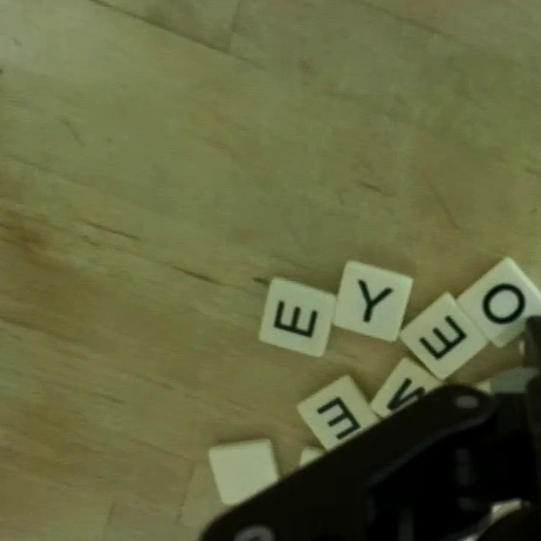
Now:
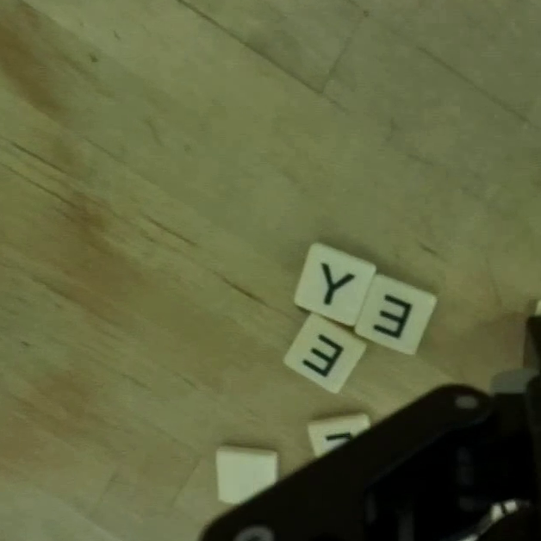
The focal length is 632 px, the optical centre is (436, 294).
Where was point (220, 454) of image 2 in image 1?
[213, 455]
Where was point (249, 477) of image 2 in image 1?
[246, 474]
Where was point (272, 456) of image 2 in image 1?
[265, 444]
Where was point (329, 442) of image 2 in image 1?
[321, 415]
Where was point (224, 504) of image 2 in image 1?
[224, 506]
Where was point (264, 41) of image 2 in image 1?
[161, 14]
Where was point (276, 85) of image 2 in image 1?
[182, 56]
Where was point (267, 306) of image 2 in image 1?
[224, 285]
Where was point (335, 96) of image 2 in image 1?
[242, 52]
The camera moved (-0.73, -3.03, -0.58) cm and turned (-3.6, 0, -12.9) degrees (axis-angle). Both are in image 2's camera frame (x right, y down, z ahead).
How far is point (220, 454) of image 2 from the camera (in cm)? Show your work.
Match in image 1: (213, 455)
Lens distortion: small
With the camera's turn undone = (213, 455) rotated by (3.6, 0, 12.9) degrees = (190, 361)
Disparity in y = 361 - 454 = -93 px
Pixels from centre = 361 - 294 = 67 px
Depth = (focal length * move down - pixels from centre * move ahead) / disparity = (632 * (-3.03) - 67 * (-0.58)) / (-93) = (-1914.96 - (-38.86)) / (-93) = -1876.1 / (-93) = 20.2 cm
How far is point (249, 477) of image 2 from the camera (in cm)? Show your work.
Match in image 1: (246, 474)
Lens distortion: small
With the camera's turn undone = (246, 474) rotated by (3.6, 0, 12.9) degrees = (218, 386)
Disparity in y = 386 - 477 = -91 px
Pixels from centre = 386 - 294 = 92 px
Depth = (focal length * move down - pixels from centre * move ahead) / disparity = (632 * (-3.03) - 92 * (-0.58)) / (-91) = (-1914.96 - (-53.36)) / (-91) = -1861.6 / (-91) = 20.5 cm
